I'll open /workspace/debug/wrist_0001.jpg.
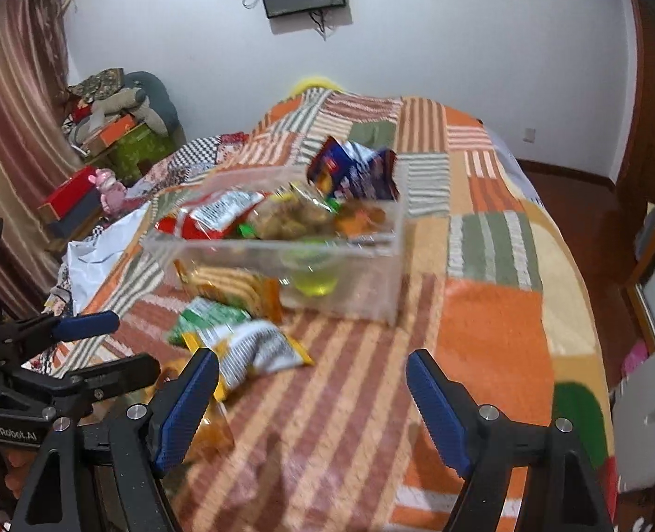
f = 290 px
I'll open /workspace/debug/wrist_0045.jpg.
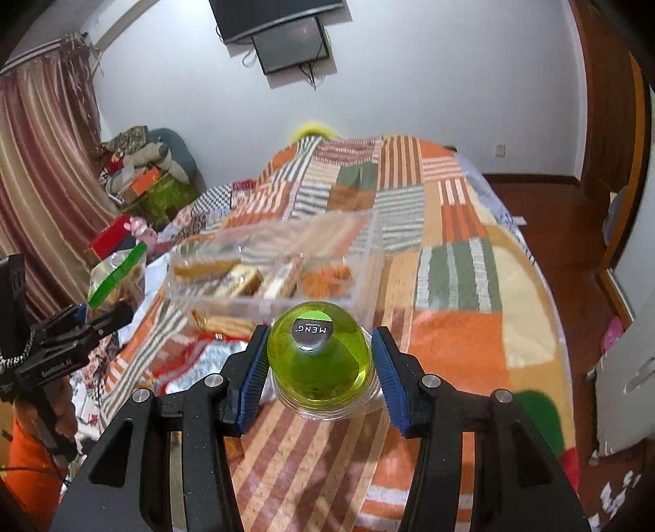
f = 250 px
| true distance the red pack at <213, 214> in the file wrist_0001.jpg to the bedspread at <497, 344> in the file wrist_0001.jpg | 0.280 m |
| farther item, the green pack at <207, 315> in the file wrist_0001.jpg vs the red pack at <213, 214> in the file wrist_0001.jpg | the red pack |
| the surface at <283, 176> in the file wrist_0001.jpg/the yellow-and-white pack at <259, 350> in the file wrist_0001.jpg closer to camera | the yellow-and-white pack at <259, 350> in the file wrist_0001.jpg |
